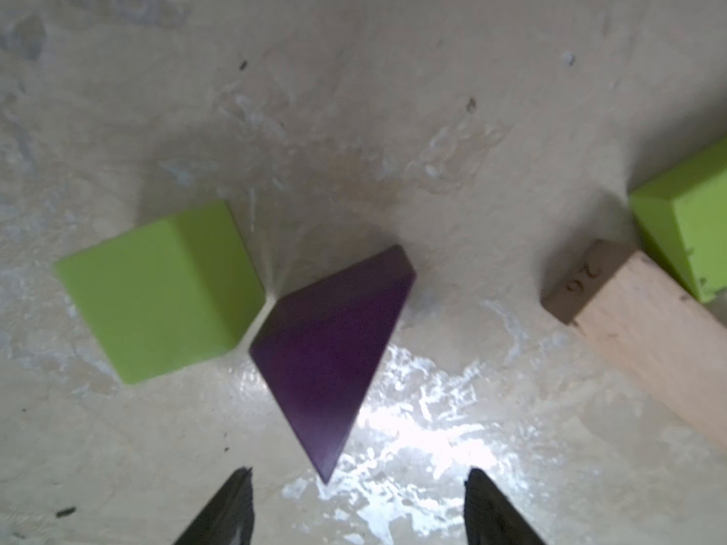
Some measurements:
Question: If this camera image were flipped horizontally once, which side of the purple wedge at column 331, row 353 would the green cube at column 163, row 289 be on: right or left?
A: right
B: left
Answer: A

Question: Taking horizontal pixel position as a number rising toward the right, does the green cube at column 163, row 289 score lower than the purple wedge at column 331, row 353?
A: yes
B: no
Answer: A

